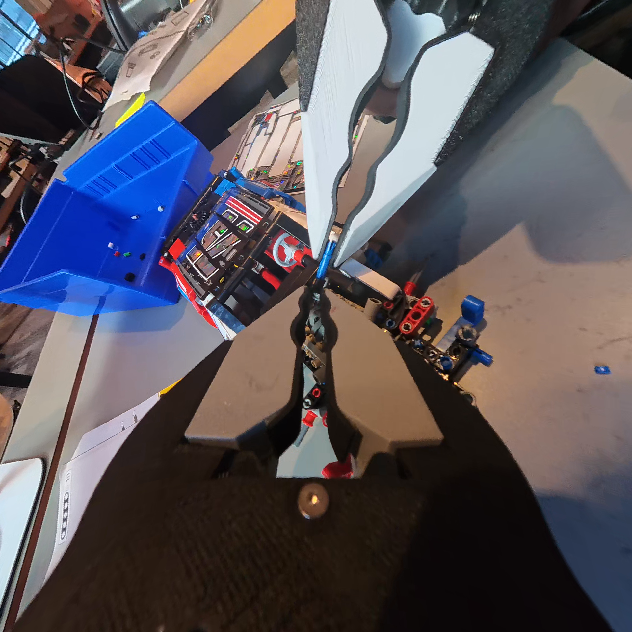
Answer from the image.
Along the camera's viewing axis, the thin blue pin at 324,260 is 5.6in out.
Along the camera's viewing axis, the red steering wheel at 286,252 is 6.6in out.
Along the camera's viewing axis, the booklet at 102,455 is 10.5in out.
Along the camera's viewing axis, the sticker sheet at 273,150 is 12.7in out.
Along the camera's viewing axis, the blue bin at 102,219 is 18.4in out.
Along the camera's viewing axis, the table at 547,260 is 5.6in out.
